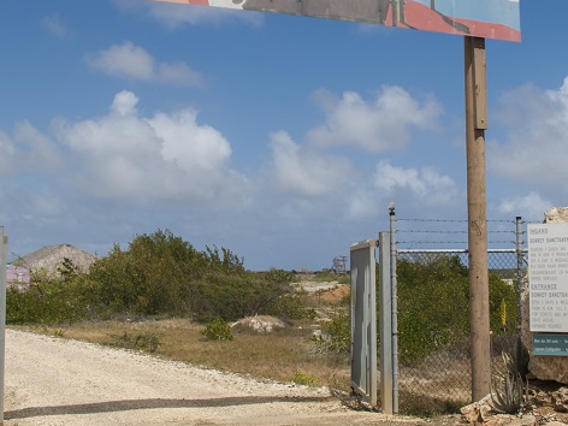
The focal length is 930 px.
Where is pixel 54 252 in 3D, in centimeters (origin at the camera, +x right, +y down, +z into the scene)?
(-1856, 310, 7745)

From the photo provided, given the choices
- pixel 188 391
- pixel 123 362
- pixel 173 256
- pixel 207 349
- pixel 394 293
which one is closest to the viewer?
pixel 394 293

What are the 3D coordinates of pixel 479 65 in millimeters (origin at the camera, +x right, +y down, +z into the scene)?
(2882, -2168, 13519)

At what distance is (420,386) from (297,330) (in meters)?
17.2

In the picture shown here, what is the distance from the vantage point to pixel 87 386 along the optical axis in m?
16.5

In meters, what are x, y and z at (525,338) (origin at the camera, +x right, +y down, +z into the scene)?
(3.08, 1.60, 11.93)

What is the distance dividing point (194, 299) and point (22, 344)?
13999mm

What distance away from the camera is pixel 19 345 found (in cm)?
2459

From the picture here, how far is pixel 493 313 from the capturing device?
20.8 meters

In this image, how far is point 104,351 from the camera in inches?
919

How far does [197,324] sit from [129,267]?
7853 millimetres

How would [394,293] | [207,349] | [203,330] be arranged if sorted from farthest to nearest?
1. [203,330]
2. [207,349]
3. [394,293]

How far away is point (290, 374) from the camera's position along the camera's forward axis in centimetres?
1840

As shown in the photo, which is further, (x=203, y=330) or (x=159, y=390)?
(x=203, y=330)

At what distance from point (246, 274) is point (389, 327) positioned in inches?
1217

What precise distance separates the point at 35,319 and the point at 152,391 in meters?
22.7

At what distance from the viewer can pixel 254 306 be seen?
3648cm

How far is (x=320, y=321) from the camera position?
125 ft

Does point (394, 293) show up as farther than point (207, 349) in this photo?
No

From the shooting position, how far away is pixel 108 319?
3886 centimetres

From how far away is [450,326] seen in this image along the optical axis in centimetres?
1743

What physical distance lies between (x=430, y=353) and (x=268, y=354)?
20.8 ft

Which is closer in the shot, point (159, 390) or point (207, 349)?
point (159, 390)
